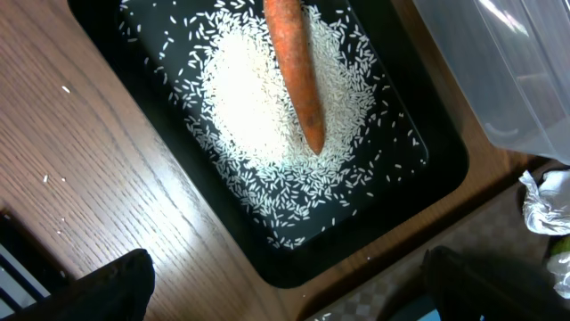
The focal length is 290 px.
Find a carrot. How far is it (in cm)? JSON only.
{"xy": [283, 14], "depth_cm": 20.4}
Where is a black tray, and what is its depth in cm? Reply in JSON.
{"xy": [288, 267], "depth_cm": 25.0}
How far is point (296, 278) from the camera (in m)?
0.233
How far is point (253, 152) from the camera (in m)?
0.246
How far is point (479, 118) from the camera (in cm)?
25.3
